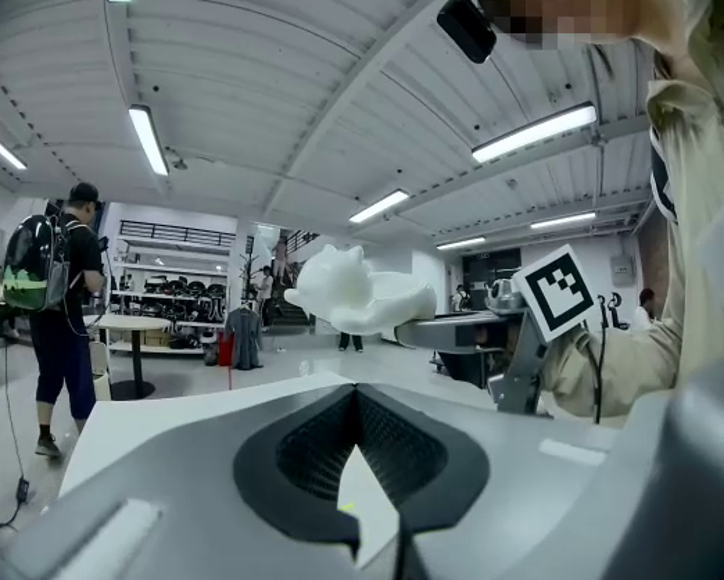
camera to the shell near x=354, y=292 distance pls Roughly 17.3 cm
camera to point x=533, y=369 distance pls Roughly 15.5 cm
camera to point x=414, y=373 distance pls Roughly 302.3 cm
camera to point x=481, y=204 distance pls Roughly 335.5 cm
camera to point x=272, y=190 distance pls Roughly 313.1 cm
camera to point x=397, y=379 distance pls Roughly 281.3 cm
